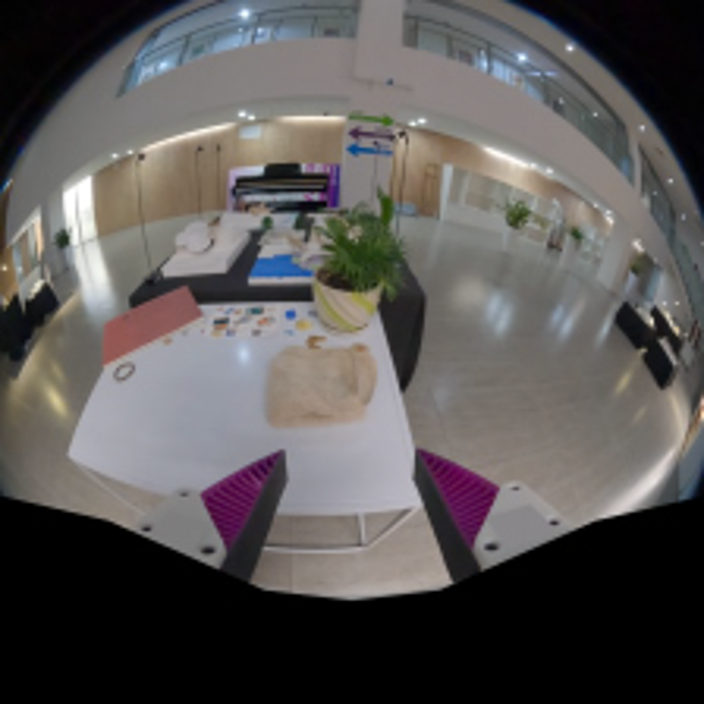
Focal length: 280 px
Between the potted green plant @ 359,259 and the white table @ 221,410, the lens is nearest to the white table.
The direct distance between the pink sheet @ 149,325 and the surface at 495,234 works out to 6.77 m.
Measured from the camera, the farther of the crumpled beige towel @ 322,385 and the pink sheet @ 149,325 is the pink sheet.
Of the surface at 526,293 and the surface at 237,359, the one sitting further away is the surface at 526,293.
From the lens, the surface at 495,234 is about 5.44 m away.
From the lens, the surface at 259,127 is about 3.79 m away.
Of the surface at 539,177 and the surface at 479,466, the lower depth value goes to the surface at 479,466.
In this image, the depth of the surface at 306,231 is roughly 1.46 m.
